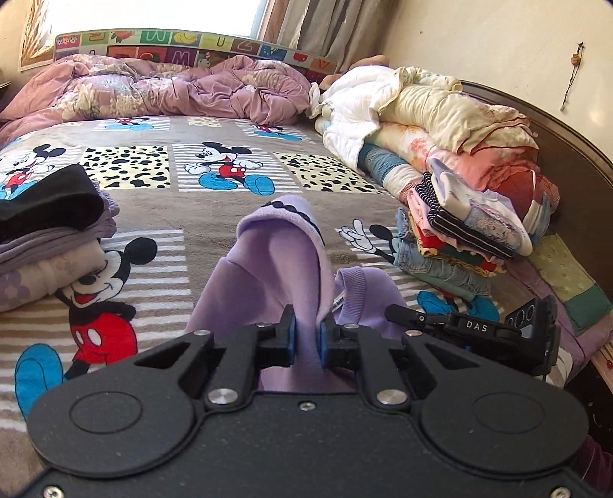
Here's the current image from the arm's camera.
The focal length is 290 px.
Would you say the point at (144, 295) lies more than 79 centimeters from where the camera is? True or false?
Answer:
false
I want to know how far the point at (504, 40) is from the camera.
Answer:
about 89.3 centimeters
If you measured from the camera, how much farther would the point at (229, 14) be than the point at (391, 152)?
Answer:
about 33.2 centimeters
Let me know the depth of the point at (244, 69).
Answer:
about 129.2 centimeters
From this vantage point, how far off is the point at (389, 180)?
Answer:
about 87.2 centimeters
